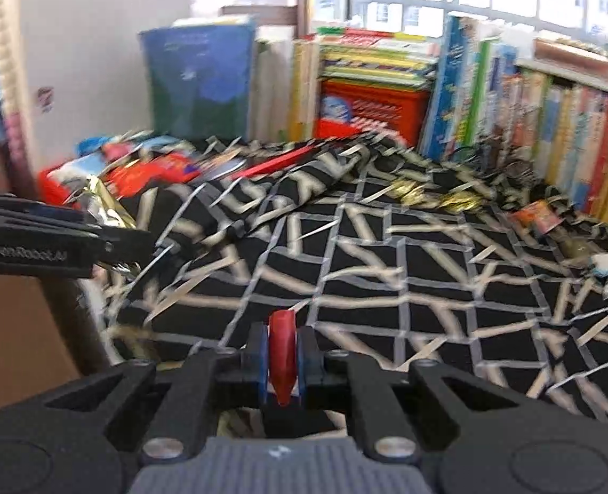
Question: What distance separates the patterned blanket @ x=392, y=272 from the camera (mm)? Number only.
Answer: 427

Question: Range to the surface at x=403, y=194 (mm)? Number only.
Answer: 578

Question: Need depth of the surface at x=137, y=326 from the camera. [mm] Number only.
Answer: 350

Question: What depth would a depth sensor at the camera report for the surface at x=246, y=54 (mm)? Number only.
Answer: 517

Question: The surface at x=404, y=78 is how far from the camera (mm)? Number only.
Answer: 662

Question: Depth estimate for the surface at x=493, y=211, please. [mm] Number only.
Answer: 569

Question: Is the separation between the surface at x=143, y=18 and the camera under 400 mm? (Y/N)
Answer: N

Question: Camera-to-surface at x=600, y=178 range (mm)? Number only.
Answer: 540

